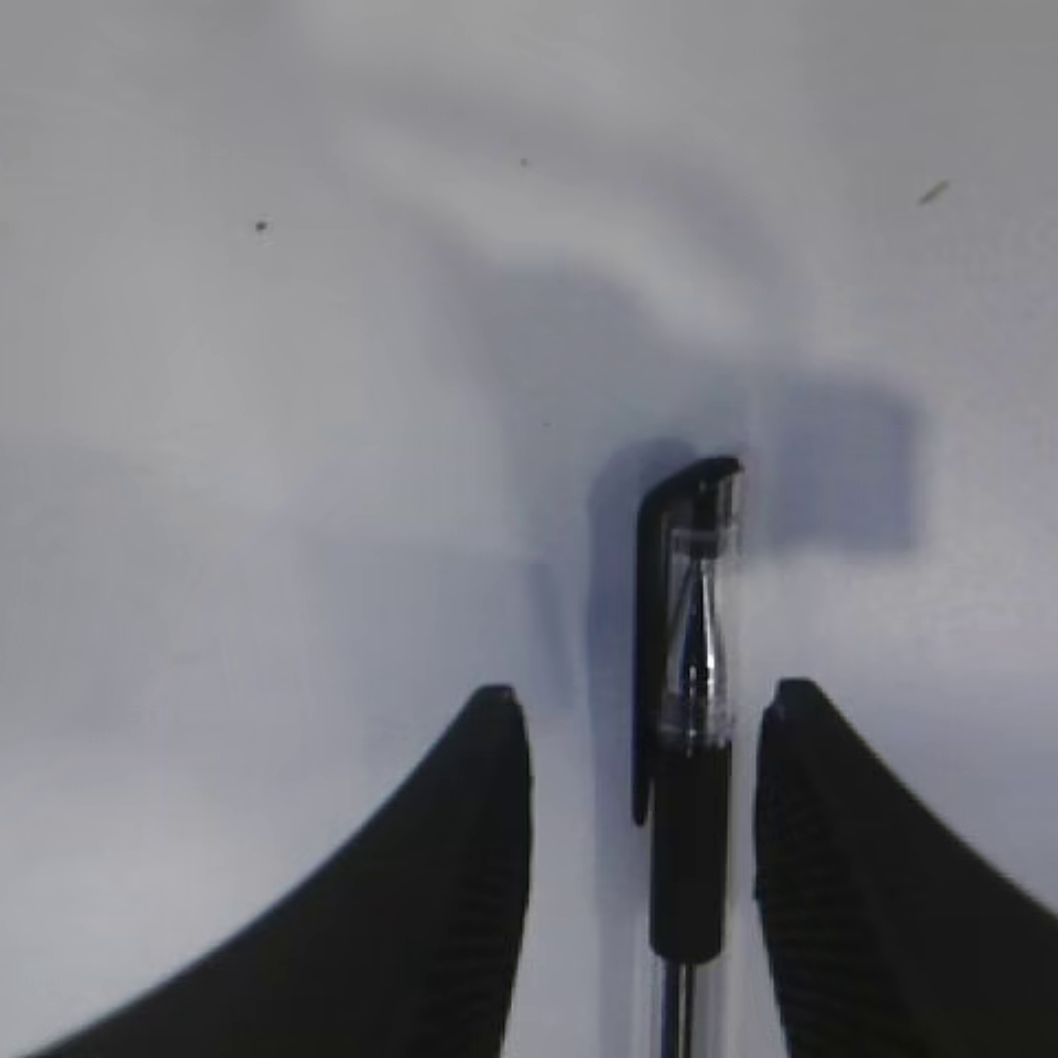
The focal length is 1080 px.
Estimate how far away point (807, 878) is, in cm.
9.2
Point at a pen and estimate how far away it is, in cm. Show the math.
Location: (684, 717)
Opposite edges: (636, 755), (731, 758)
Size in pixels = √((731 − 636)² + (758 − 755)²) = 95 px
Real size ≈ 1.3 cm
Distance = focal length × real size / size in pixels = 1080 × 1.3 / 95 = 14.8 cm
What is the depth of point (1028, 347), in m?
0.141
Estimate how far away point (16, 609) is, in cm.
14.5
